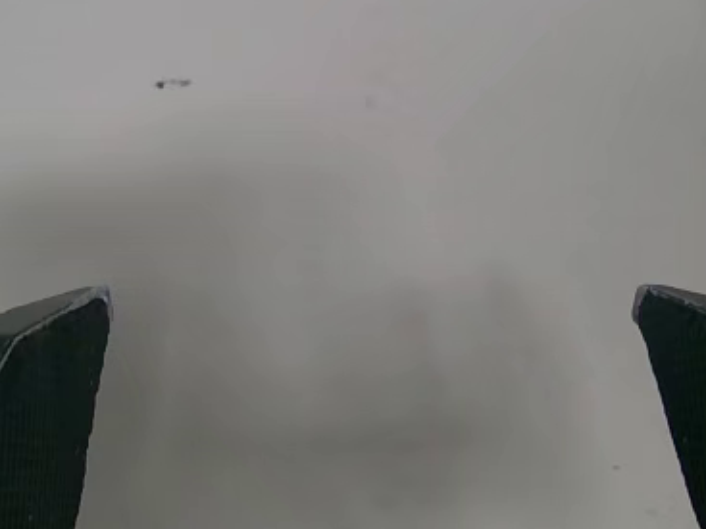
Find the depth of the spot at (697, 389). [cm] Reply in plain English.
The estimated depth of the spot at (697, 389) from the camera is 9.0 cm.

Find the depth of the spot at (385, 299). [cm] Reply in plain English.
The estimated depth of the spot at (385, 299) from the camera is 15.8 cm.

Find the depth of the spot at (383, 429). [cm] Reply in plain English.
The estimated depth of the spot at (383, 429) from the camera is 14.1 cm.

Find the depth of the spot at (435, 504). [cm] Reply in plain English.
The estimated depth of the spot at (435, 504) from the camera is 12.9 cm.

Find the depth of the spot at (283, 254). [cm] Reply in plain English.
The estimated depth of the spot at (283, 254) from the camera is 16.4 cm.

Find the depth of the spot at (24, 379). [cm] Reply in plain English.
The estimated depth of the spot at (24, 379) from the camera is 7.2 cm.

